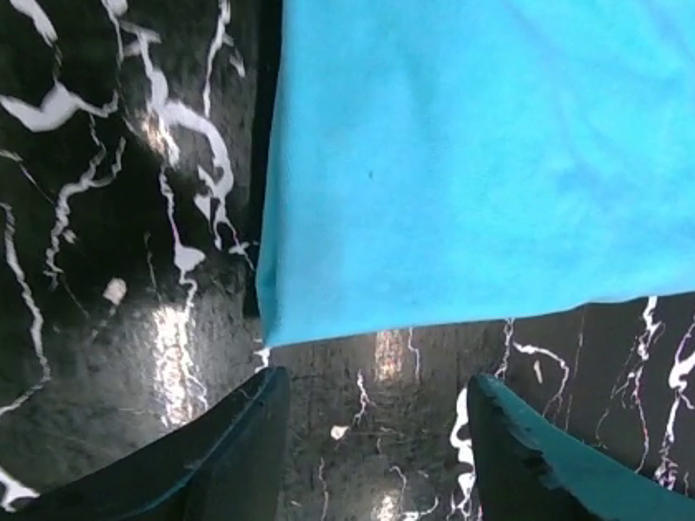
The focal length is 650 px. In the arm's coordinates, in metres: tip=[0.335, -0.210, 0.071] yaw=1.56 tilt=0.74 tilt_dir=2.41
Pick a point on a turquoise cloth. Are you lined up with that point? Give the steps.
Turquoise cloth: at (525, 108)
Where the gripper would land if lowered straight down: (298, 329)
Offset right in the picture ~ 0.073 m
Offset up in the picture ~ 0.061 m
Picture right, in the arm's axes = (cos(yaw), sin(yaw)) = (cos(1.56), sin(1.56)) = (0.011, 1.000)
Picture up, in the arm's axes = (-sin(yaw), cos(yaw)) = (-1.000, 0.011)
Move = offset right * picture right + offset up * picture up = 0.073 * (0.011, 1.000) + 0.061 * (-1.000, 0.011) = (-0.060, 0.074) m
Target = tip + move = (0.335, -0.210) + (-0.060, 0.074) = (0.275, -0.136) m
Distance to move = sqrt((-0.060)**2 + 0.074**2) = 0.095 m
Lined up (within 0.02 m)? 0.095 >= 0.02, so no
